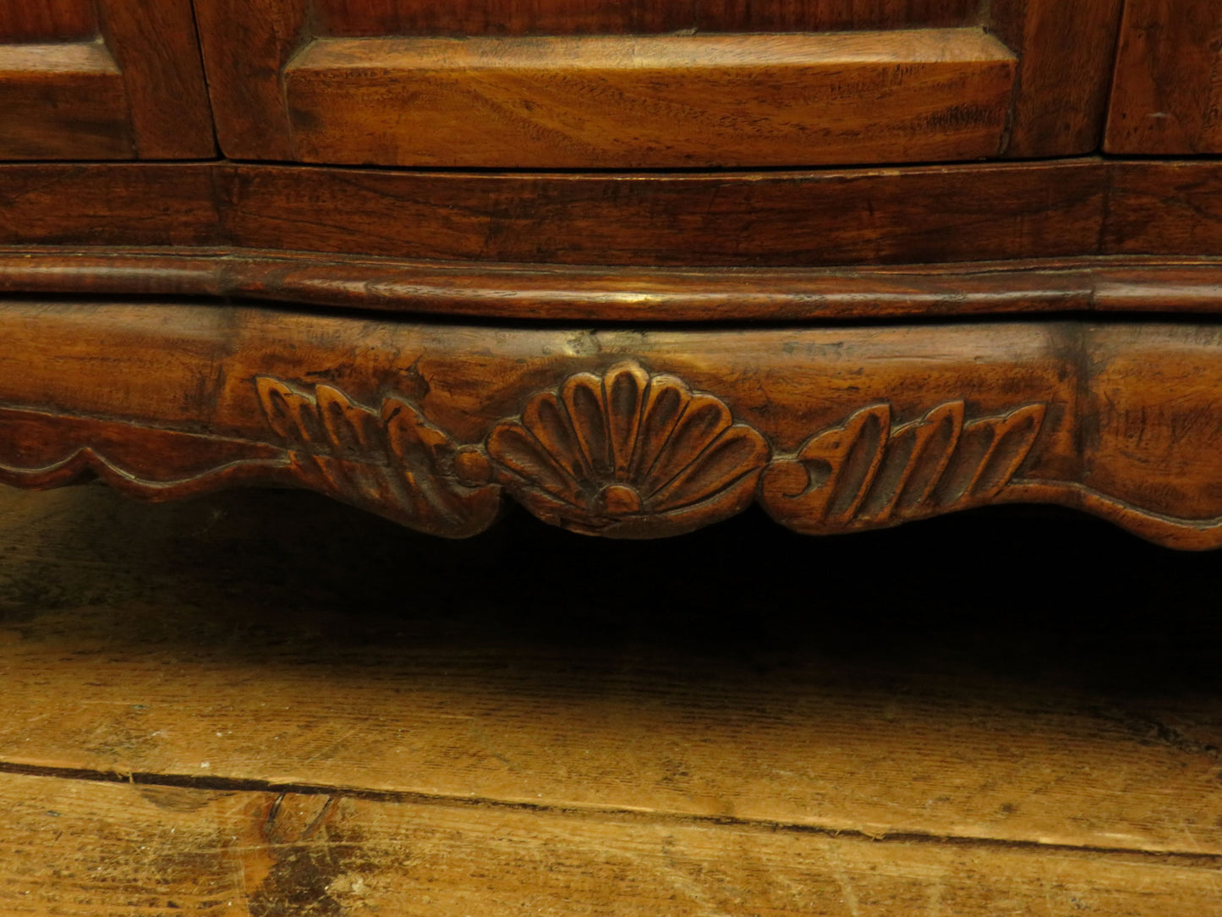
Query: How long is the carved scroll ornament at (642, 461) in reality in mm?
Result: 360 millimeters end to end.
Query: Could you estimate how far the carved scroll ornament at (642, 461) is from the camera in mm?
Result: The carved scroll ornament at (642, 461) sits about 909 millimeters away.
